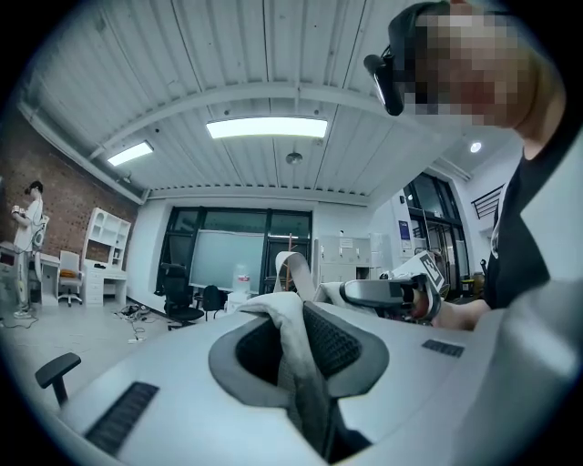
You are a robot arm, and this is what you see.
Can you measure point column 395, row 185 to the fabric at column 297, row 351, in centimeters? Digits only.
280

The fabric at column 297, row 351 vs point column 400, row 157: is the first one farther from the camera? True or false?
False

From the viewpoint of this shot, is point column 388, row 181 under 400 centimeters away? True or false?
True

